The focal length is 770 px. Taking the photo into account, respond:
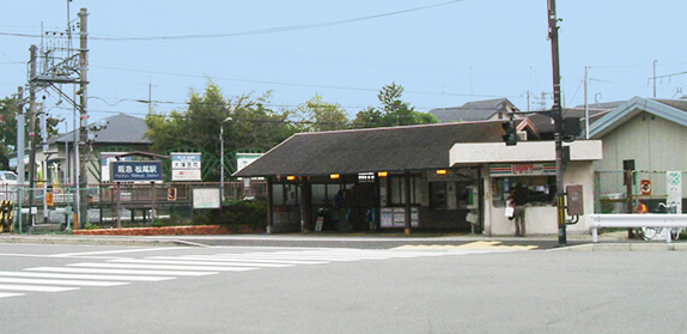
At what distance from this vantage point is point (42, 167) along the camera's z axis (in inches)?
2396

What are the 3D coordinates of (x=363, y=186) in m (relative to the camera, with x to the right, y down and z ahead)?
(0.87, 0.84, 33.77)

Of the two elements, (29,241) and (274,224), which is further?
(274,224)

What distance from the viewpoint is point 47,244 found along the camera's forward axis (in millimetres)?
27371

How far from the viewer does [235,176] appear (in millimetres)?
32807

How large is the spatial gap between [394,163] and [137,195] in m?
12.6

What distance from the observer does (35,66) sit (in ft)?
136

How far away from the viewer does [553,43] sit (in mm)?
22047

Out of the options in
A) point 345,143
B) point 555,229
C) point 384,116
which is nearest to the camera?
point 555,229

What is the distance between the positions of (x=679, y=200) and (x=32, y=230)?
25555 mm

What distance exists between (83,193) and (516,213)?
1927 centimetres

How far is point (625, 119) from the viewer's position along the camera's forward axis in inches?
1142

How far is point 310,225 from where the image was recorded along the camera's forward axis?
34421 mm

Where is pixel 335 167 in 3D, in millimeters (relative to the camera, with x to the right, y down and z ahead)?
(-311, 0, 30655)

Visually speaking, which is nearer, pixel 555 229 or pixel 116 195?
pixel 555 229

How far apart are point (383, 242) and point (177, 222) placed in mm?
13587

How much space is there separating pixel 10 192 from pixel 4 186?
2.14 m

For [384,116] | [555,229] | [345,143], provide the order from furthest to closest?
[384,116]
[345,143]
[555,229]

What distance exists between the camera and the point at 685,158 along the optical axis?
1074 inches

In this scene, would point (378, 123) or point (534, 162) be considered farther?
point (378, 123)

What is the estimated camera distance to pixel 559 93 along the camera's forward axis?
21.6 meters

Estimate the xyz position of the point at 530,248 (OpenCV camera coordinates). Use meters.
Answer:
(5.34, 2.32, 21.95)

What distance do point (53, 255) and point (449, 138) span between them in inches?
619
